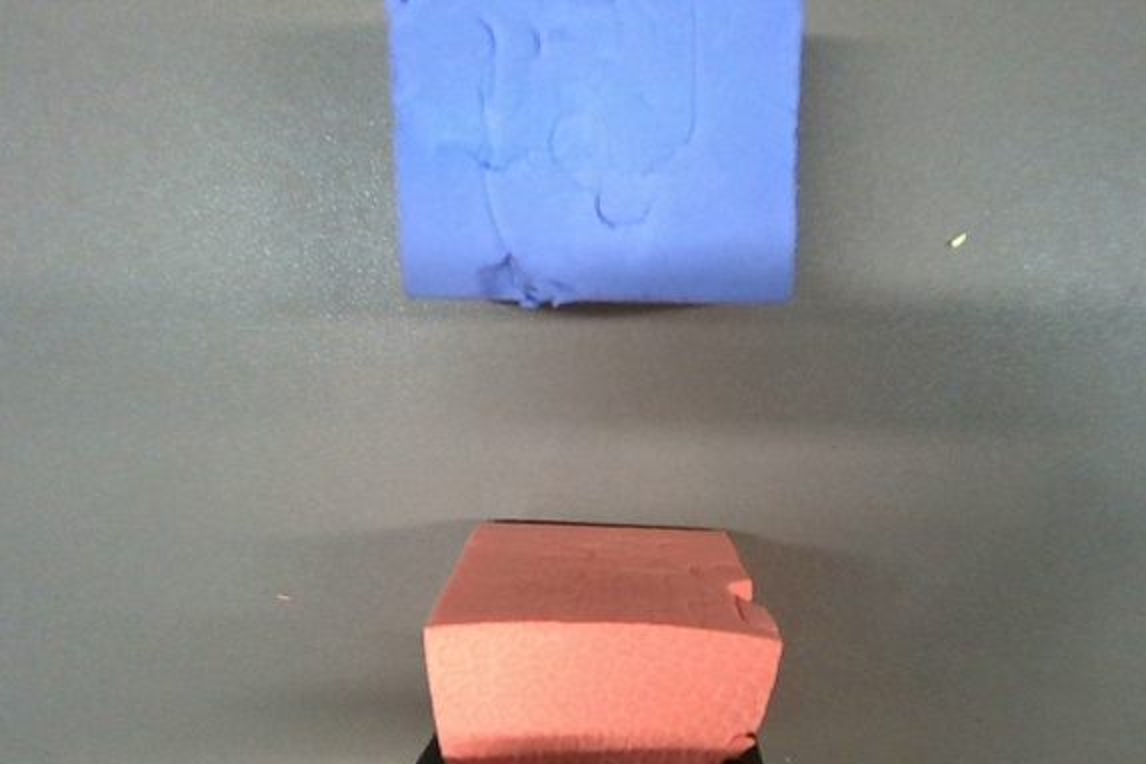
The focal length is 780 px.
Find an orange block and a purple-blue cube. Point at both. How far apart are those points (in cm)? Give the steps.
Orange block: at (603, 659), depth ≈ 12.8 cm
Purple-blue cube: at (597, 149), depth ≈ 11.6 cm
Gap in the image plane ≈ 7.9 cm
Depth gap = 12.8 - 11.6 = 1.2 cm
Distance = sqrt(gap in the image plane^2 + depth gap^2) = sqrt(7.9^2 + 1.2^2) = 8.0 cm
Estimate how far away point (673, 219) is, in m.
0.12
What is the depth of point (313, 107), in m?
0.17
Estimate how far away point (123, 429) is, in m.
0.18
